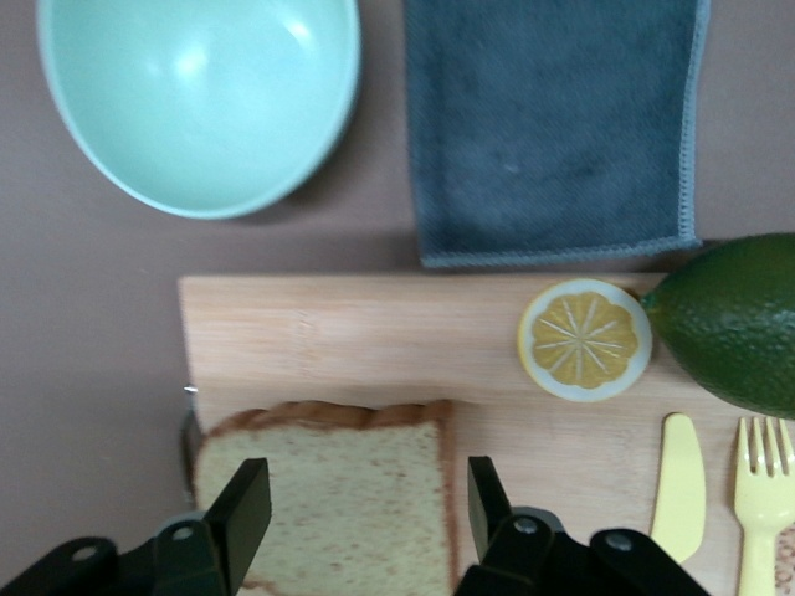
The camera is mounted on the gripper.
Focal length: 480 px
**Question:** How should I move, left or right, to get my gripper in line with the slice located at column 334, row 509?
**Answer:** Left.

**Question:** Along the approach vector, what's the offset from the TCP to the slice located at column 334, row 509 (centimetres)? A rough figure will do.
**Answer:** 8 centimetres.

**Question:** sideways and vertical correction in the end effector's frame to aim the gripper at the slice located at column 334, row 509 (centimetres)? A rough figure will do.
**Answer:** Left 2 centimetres, then down 6 centimetres.

